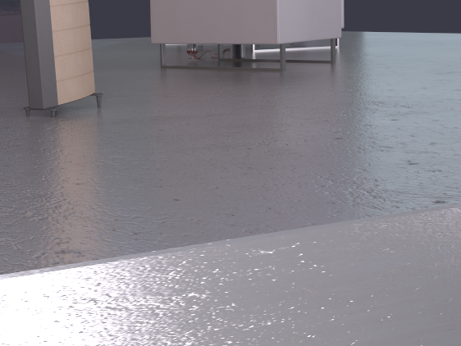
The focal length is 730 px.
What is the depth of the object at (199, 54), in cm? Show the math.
Edge pixels: (188, 56), (216, 55)
Physical span ~ 23.0 cm
Apparent span = sqrt((216 - 188)**2 + (56 - 55)**2) = 28 px
Depth = focal length * physical span / apparent span = 730 * 23.0 / 28 = 599.6 cm
